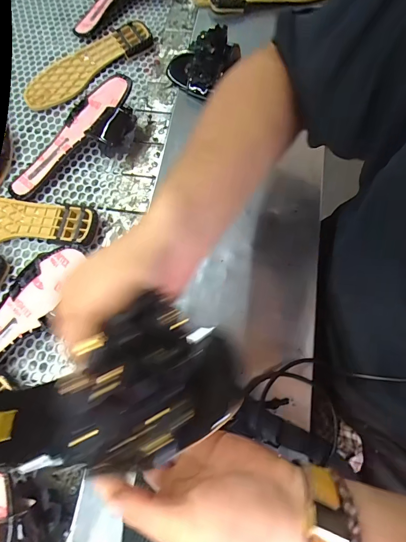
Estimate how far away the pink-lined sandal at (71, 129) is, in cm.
50.4
